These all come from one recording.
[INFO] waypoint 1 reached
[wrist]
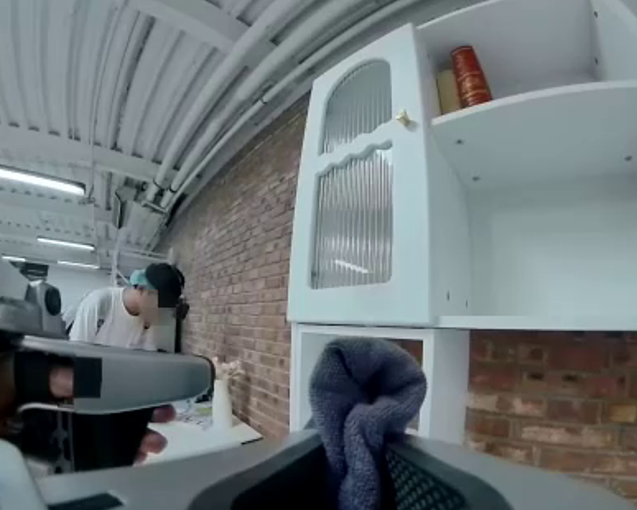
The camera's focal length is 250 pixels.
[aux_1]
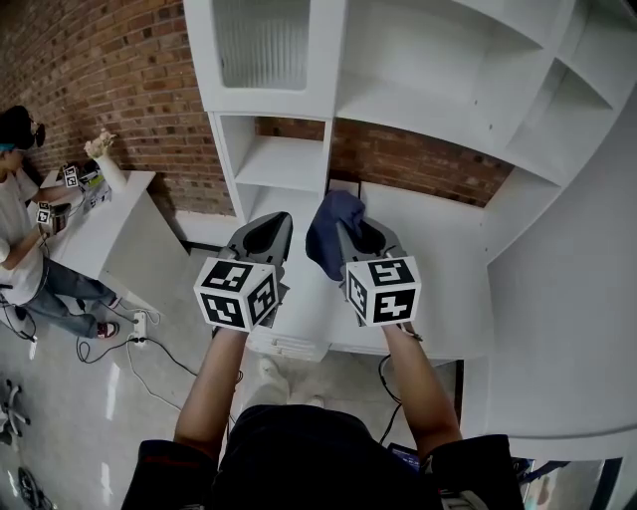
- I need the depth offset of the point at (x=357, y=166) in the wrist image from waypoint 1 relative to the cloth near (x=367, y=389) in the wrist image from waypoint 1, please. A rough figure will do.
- 37 centimetres.
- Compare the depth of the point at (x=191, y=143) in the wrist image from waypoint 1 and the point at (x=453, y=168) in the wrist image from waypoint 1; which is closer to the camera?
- The point at (x=453, y=168) in the wrist image from waypoint 1.
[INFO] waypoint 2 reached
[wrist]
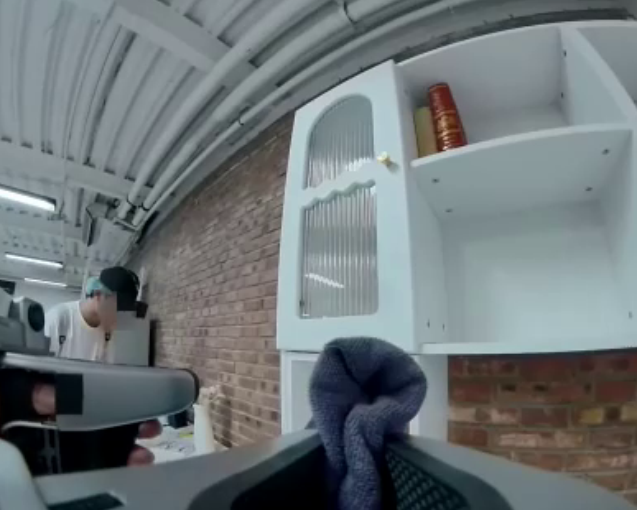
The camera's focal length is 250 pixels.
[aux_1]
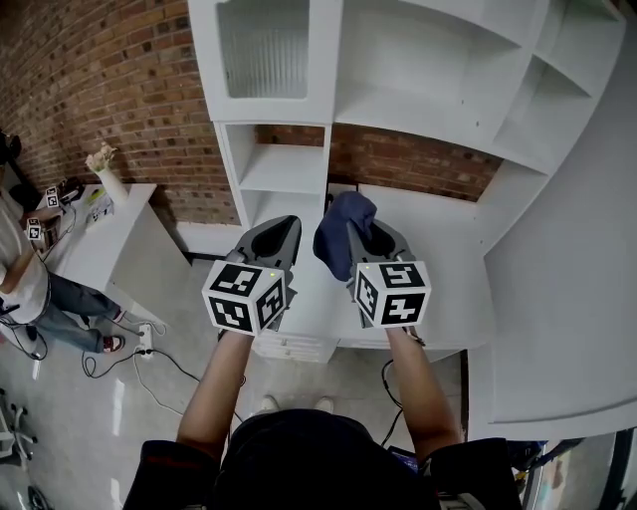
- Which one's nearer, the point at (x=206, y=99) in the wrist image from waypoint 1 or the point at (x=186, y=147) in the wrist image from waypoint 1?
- The point at (x=206, y=99) in the wrist image from waypoint 1.
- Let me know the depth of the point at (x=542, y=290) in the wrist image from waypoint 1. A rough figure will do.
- 36 centimetres.
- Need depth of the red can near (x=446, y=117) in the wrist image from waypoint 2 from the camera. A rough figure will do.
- 48 centimetres.
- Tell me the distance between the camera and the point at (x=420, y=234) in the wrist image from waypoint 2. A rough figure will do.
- 41 centimetres.
